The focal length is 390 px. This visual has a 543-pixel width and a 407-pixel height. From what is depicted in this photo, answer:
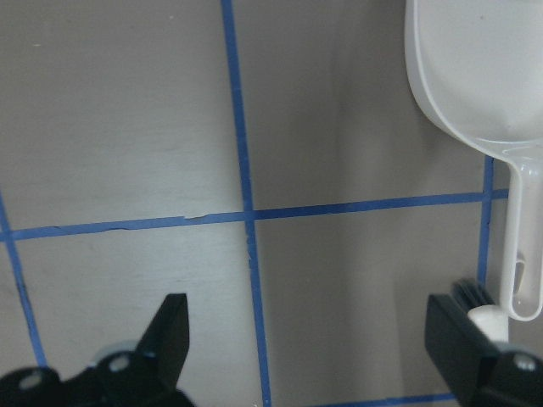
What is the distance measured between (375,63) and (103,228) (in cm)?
30.3

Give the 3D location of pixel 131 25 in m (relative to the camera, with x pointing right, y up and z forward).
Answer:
(-0.126, 0.155, 0.343)

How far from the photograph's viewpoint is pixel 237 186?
0.382 m

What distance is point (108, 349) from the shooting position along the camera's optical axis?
16.04 inches

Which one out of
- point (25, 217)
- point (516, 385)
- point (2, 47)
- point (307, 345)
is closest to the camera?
point (516, 385)

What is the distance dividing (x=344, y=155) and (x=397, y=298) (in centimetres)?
16.2

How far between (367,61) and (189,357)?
1.139 ft

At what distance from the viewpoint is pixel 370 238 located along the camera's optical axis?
0.399m

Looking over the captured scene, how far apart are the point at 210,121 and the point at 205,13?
9.4cm

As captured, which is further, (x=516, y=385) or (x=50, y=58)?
(x=50, y=58)

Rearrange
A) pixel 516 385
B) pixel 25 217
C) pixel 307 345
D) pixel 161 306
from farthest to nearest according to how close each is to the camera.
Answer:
pixel 307 345 → pixel 25 217 → pixel 161 306 → pixel 516 385

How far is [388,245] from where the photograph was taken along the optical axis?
0.401 metres

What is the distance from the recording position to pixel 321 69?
14.21 inches

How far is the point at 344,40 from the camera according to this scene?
0.355 metres

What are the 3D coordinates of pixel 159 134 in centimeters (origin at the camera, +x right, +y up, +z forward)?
(-10.8, 6.4, 36.6)

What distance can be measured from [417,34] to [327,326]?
0.295m

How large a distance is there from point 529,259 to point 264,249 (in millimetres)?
265

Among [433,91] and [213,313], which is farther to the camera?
[213,313]

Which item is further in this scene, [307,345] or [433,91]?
[307,345]

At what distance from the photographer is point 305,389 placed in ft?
1.407

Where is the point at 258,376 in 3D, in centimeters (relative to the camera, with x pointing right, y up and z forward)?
(-1.8, -18.9, 42.4)

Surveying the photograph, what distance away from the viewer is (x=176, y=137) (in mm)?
368

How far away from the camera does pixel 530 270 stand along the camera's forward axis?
0.394m
